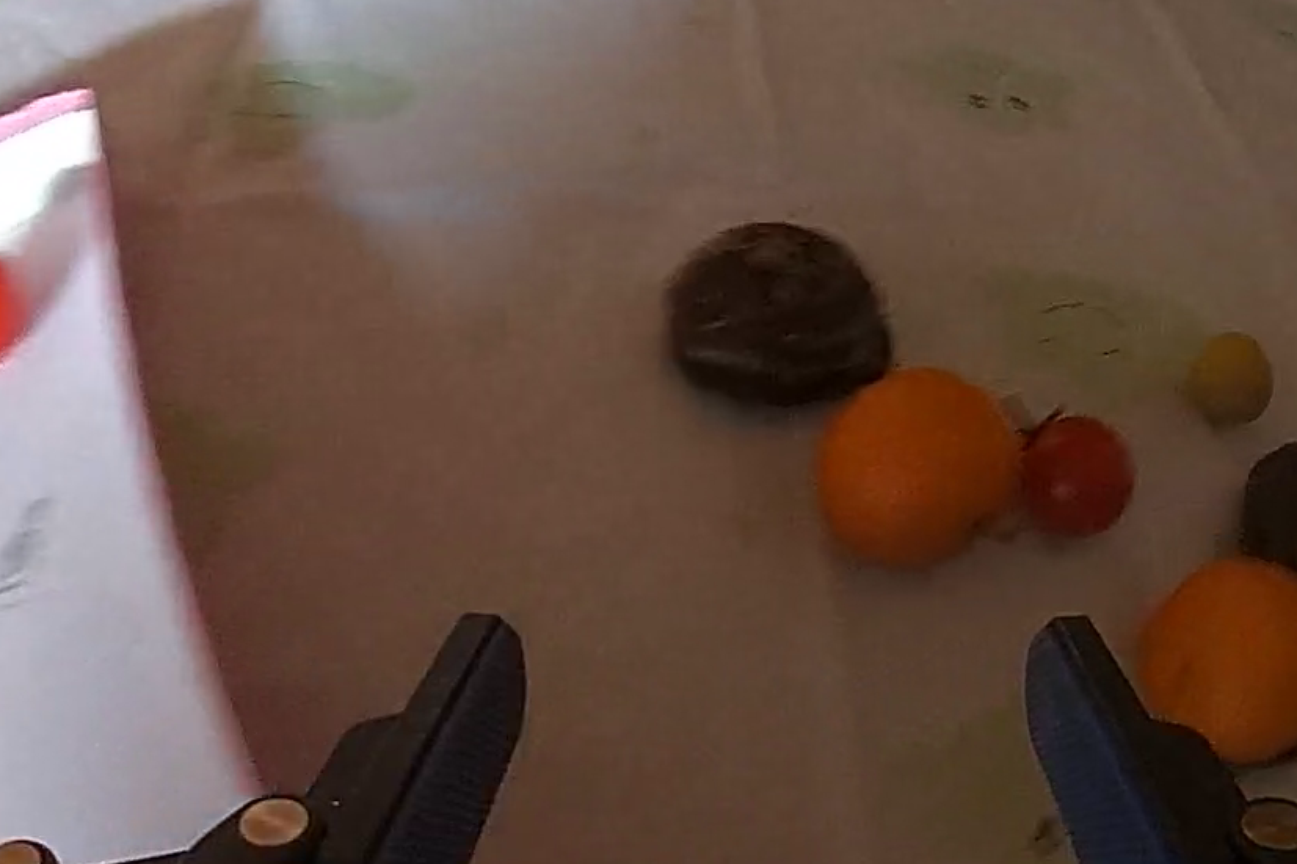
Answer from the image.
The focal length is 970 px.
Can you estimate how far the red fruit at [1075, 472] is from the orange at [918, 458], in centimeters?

roughly 4.2 centimeters

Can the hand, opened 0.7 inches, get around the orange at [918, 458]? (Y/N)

N

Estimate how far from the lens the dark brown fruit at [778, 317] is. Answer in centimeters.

20.2 centimeters from the camera.

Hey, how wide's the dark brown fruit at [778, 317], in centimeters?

My estimate is 4.7 centimeters.

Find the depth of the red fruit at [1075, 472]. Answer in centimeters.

It's roughly 19.4 centimeters from the lens.

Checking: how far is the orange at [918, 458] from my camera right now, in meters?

Roughly 0.175 meters from the viewpoint.

